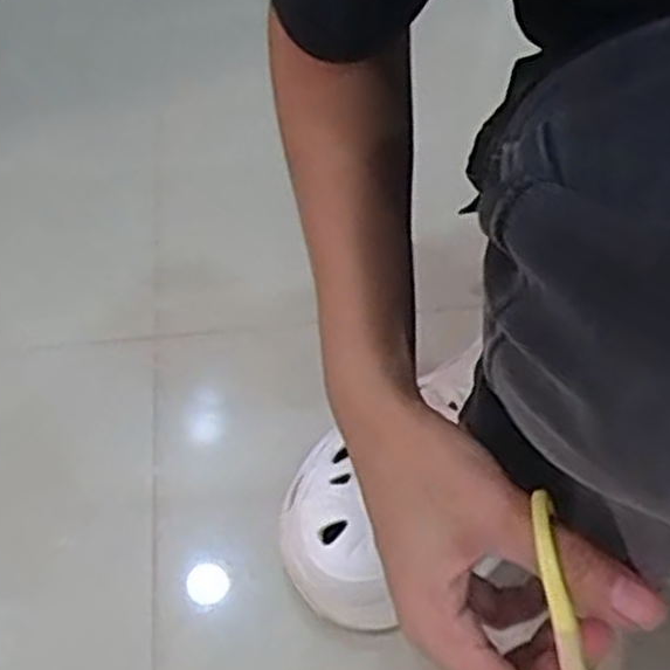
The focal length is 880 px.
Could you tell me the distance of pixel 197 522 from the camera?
539mm

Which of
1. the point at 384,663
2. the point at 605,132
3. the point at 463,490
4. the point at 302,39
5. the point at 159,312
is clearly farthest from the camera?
the point at 159,312

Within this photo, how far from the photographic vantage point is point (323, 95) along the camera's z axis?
0.372 m

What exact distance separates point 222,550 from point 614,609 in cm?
28.3

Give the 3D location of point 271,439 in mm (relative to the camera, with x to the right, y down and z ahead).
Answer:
(-41, 67, 576)

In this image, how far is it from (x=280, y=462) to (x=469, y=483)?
25.9 centimetres

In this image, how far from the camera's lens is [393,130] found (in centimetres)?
40.0

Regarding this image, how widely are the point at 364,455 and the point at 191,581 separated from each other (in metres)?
0.197

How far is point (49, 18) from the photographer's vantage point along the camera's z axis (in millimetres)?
1069

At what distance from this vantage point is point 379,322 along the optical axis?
368mm

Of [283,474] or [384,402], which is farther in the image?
[283,474]

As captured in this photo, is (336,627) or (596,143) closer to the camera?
(596,143)

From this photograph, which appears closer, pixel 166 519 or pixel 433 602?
pixel 433 602

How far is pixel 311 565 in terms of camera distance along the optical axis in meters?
0.479

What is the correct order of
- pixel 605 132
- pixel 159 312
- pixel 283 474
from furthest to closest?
pixel 159 312 > pixel 283 474 > pixel 605 132

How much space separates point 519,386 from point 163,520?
1.164ft

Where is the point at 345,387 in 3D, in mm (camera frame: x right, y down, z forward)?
(4, 21, 367)

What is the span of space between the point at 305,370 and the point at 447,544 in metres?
0.299

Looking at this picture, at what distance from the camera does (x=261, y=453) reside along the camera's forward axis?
56.9cm

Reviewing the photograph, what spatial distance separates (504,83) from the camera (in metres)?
0.503

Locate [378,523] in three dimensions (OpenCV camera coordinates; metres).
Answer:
(0.017, 0.074, 0.361)

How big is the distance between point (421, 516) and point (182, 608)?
0.229 m

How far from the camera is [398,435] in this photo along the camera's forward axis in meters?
0.344
